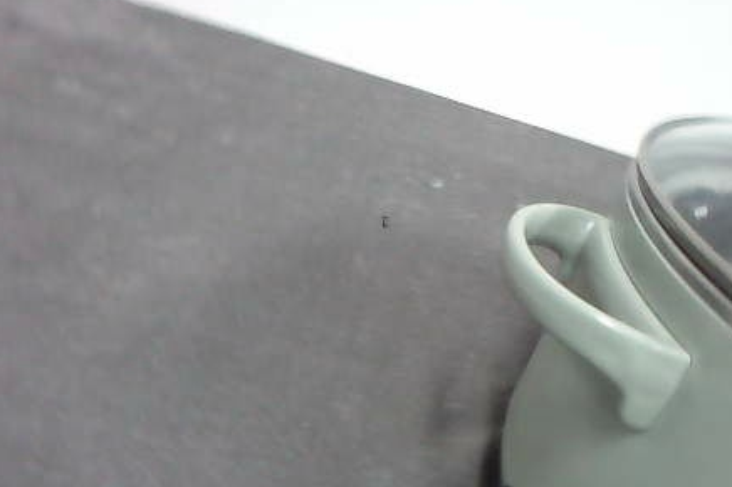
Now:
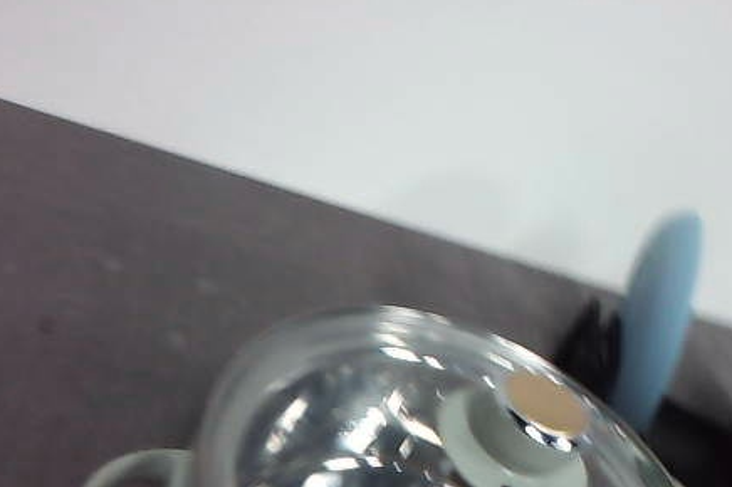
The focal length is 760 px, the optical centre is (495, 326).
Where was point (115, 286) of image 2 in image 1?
[439, 198]
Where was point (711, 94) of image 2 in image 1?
out of view
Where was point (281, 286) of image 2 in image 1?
hidden
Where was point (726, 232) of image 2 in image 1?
out of view
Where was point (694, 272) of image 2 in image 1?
out of view
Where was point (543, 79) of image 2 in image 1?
out of view
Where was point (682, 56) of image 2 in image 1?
out of view
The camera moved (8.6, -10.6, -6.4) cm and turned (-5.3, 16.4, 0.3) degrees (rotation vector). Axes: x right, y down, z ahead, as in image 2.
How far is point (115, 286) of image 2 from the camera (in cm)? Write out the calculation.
In image 1: (439, 198)
Lens distortion: small
With the camera's turn undone = (439, 198) rotated by (5.3, -16.4, -0.3) degrees = (204, 114)
Parallax in y = 114 − 286 = -172 px
Pixels from centre = 114 − 326 = -212 px
Depth = (focal length × move down − pixels from centre × move ahead) / parallax = (760 × (-10.6) − (-212) × (-6.4)) / (-172) = (-8056 − 1356.8) / (-172) = -9412.8 / (-172) = 54.7 cm
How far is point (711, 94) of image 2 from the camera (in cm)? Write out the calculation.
In image 1: out of view, so can't triangulate
Estimated depth ≈ 83.4 cm
